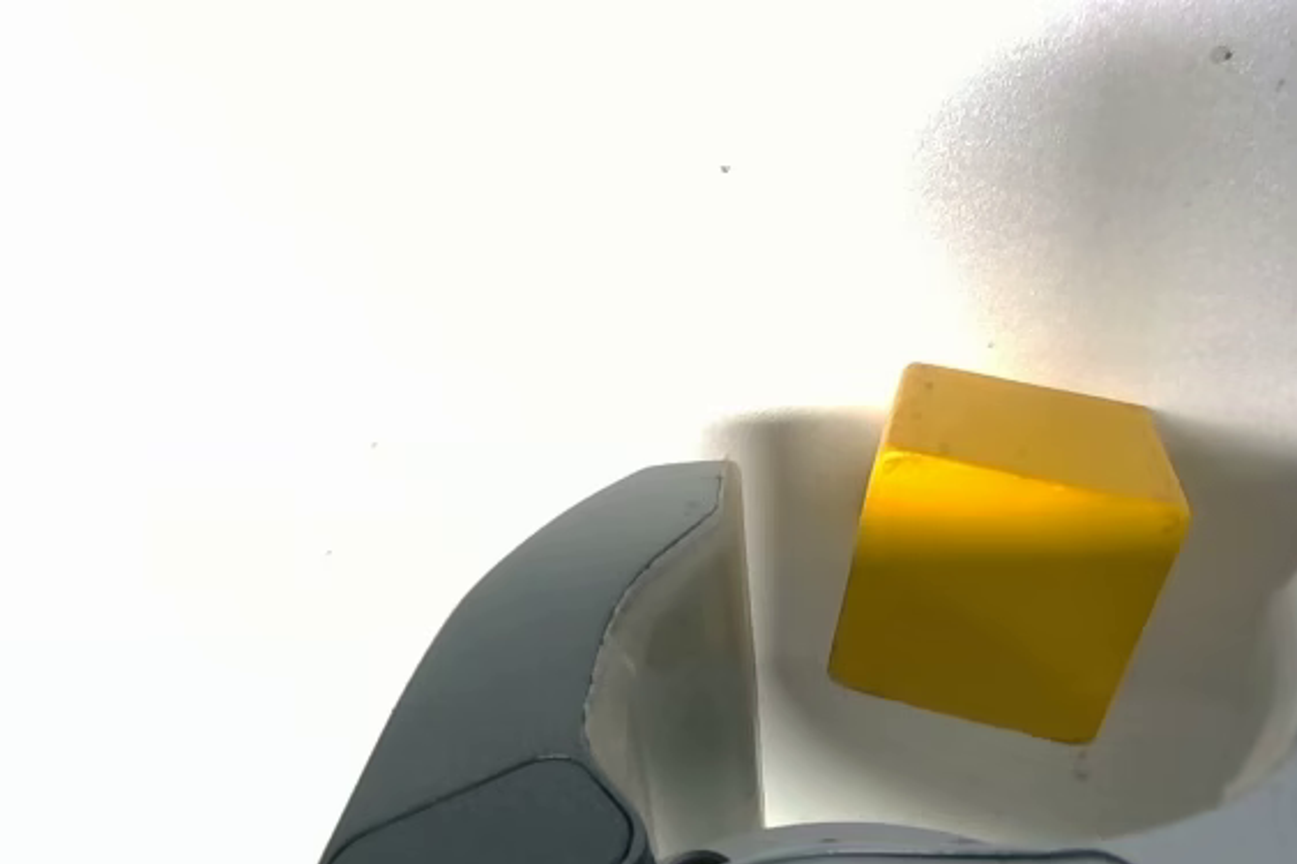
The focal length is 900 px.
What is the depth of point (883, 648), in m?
0.126
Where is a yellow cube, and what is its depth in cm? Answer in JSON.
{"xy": [1026, 508], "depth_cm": 11.5}
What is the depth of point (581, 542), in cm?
10.2
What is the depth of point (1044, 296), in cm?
14.0
